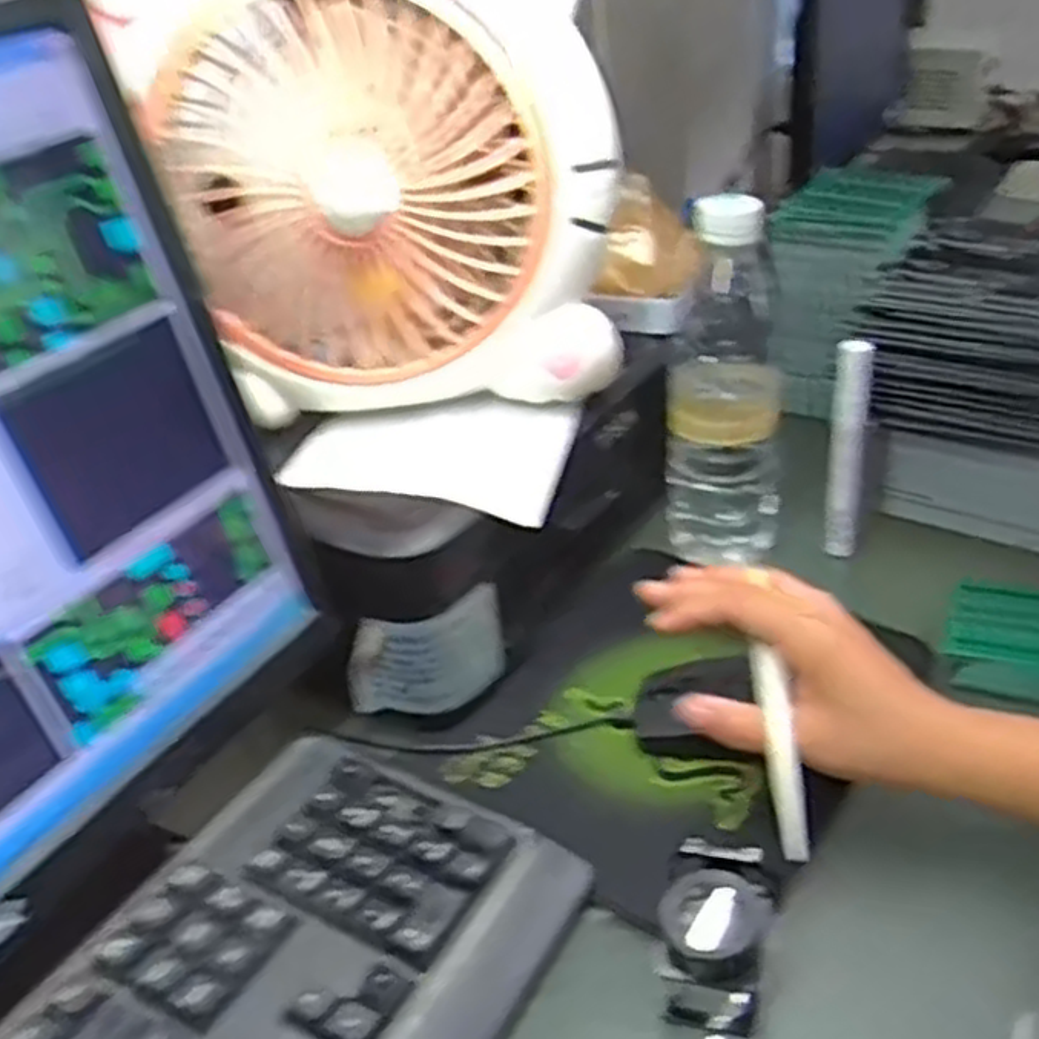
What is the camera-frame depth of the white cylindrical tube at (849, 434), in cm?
63.8
